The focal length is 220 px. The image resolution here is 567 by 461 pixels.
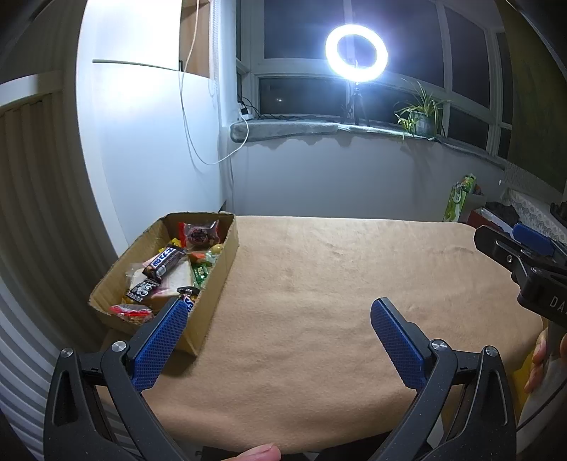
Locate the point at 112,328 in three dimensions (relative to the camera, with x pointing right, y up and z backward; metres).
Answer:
(-0.231, -0.128, -0.216)

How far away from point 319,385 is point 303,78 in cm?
170.2

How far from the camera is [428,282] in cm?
31.8

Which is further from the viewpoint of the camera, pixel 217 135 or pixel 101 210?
pixel 217 135

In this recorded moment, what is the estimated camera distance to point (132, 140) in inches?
12.12

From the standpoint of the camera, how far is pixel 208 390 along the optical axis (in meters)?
0.189

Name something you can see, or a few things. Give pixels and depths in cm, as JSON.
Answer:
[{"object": "overfilled cardboard box", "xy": [216, 280], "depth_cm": 29.2}]

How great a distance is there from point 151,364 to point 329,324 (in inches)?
9.59

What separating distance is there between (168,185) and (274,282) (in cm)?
35.1

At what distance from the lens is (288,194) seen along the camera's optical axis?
0.926 meters

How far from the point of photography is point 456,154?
0.747m

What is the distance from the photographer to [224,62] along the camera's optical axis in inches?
27.57

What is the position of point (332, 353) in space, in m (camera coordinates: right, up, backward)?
(0.064, -0.141, -0.231)

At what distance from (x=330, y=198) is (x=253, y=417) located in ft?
2.848

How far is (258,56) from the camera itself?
115.5 centimetres

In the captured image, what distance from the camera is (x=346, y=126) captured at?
76.1cm

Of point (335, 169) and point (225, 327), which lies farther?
point (335, 169)
